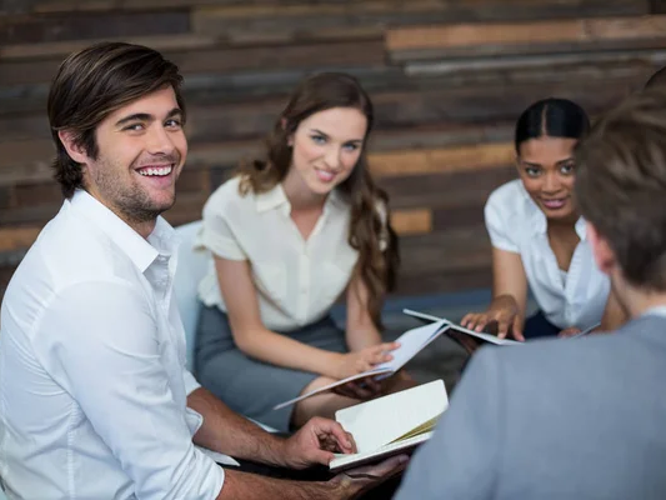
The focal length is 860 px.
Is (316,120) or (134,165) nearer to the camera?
(134,165)

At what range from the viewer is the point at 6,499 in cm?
156

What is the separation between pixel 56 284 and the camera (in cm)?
145

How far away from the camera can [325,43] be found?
3.91 metres

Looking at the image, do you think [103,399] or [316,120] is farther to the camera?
[316,120]

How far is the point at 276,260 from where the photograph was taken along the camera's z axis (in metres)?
2.55

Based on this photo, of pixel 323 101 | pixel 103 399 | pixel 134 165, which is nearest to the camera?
pixel 103 399

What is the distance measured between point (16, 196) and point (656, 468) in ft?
11.3

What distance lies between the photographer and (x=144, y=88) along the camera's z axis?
65.9 inches

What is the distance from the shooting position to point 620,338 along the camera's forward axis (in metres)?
0.93

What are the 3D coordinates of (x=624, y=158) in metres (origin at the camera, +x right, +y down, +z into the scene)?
(0.33, -0.10, 0.98)

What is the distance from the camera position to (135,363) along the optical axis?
1.46 meters

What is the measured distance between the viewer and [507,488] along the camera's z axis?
93 centimetres

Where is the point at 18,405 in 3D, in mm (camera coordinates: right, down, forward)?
(-557, 275, 1531)

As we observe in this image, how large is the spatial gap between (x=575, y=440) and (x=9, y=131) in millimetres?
3399

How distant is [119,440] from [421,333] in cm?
82

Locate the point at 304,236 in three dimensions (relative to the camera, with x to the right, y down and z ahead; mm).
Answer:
(-87, -40, 2609)

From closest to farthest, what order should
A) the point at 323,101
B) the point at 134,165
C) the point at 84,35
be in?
the point at 134,165
the point at 323,101
the point at 84,35

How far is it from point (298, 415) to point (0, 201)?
213 centimetres

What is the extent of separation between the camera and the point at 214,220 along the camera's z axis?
2.49m

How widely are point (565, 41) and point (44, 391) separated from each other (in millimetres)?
3286

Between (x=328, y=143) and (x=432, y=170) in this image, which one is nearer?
(x=328, y=143)

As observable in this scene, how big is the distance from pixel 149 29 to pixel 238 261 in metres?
1.73
